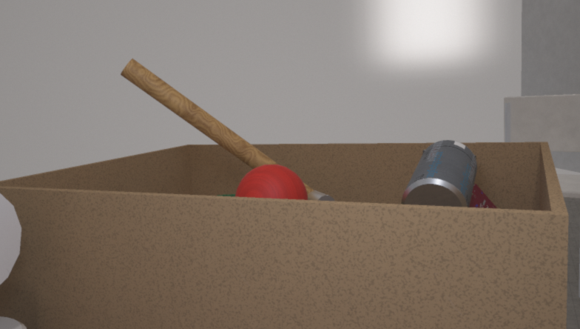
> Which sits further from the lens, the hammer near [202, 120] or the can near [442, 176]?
the hammer
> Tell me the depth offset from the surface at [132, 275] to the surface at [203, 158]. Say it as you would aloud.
four hundred twenty-three millimetres
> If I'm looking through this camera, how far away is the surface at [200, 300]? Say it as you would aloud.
four hundred forty-eight millimetres
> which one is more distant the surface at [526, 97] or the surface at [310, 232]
the surface at [526, 97]
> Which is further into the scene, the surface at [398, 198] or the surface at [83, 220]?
the surface at [398, 198]
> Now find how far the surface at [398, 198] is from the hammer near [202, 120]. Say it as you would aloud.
three hundred twenty-six millimetres
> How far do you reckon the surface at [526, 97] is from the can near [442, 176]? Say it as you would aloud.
two thousand two hundred forty-four millimetres
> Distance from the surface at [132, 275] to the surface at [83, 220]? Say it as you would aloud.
seventy-seven millimetres
